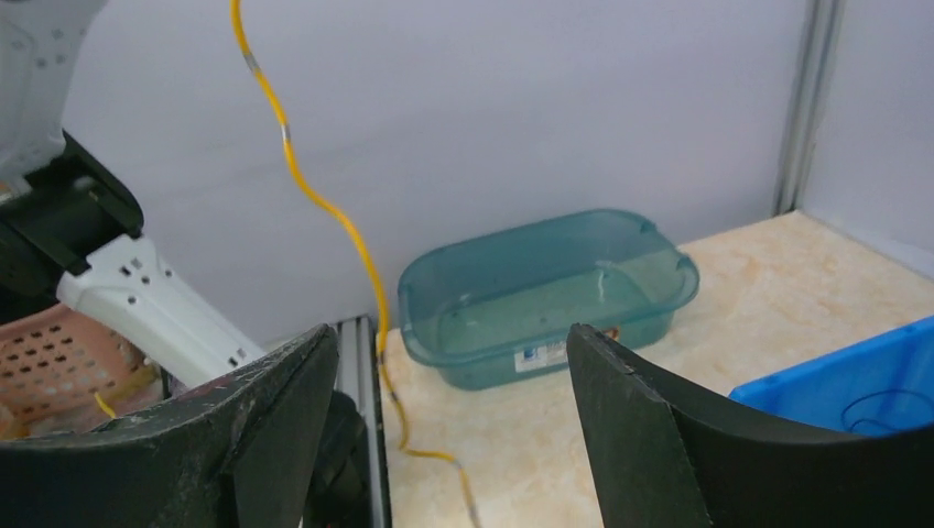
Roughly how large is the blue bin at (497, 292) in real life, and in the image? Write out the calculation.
True size ~ 36.3 cm
Edges: (402, 335), (688, 258)
Apparent size = sqrt((688 - 402)**2 + (335 - 258)**2) = 296 px
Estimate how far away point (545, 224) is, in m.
0.722
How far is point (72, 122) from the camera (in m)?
0.539
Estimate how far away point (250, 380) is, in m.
0.096
